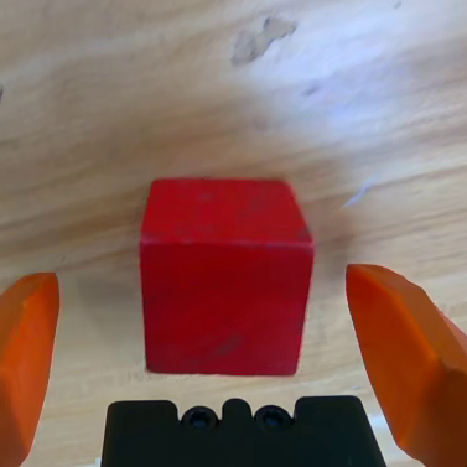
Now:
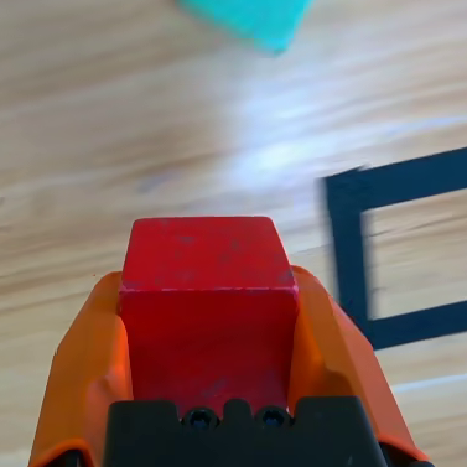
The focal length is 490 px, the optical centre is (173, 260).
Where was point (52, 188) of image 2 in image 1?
[84, 65]
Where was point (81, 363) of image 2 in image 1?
on the gripper
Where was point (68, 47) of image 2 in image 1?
out of view
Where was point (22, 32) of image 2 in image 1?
out of view
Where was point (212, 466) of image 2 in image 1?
on the gripper
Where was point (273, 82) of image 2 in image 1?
out of view
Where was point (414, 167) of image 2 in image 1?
out of view
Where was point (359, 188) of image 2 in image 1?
out of view
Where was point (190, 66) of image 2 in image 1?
out of view
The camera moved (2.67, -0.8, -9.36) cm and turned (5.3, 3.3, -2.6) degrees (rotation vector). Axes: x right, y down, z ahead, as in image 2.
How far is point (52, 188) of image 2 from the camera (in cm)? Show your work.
Match in image 1: (84, 65)
Lens distortion: small
With the camera's turn undone = (84, 65) rotated by (-5.3, -3.3, 2.6) degrees = (66, 110)
Disparity in y = 110 − 188 = -78 px
Pixels from centre = 110 − 260 = -150 px
Depth = (focal length × move down − pixels from centre × move ahead) ÷ disparity = (490 × (-0.8) − (-150) × (-9.36)) ÷ (-78) = (-392 − 1404) ÷ (-78) = -1796 ÷ (-78) = 23.0 cm
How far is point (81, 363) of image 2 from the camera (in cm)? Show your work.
Match in image 1: it moves with the camera, so can't triangulate
Depth ≈ 10.1 cm
